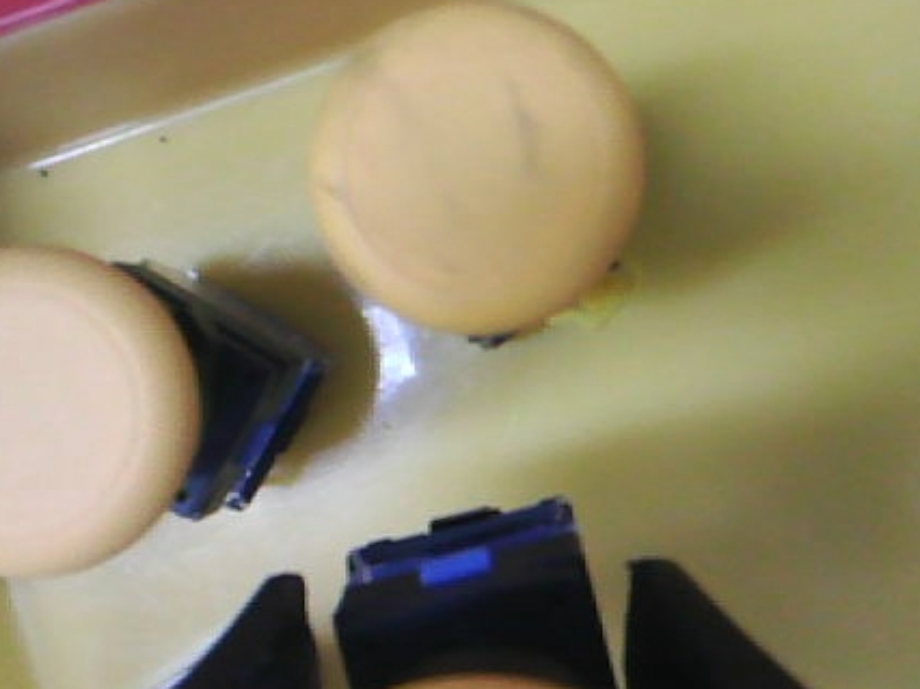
Q1. Going by the photo, to move the yellow button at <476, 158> to where the yellow tray at <864, 396> is, would you go right or left? Format: JSON
A1. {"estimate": "right"}

Q2. What vertical direction in the picture is the yellow tray at <864, 396> from the yellow button, up or down? Format: JSON
A2. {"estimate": "down"}

Q3. Look at the yellow button. Is the yellow tray at <864, 396> farther from the camera than that, or closer? Format: JSON
A3. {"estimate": "farther"}

Q4. Is the 2 cm opening of the gripper wide enough for the yellow button? Format: JSON
A4. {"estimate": false}

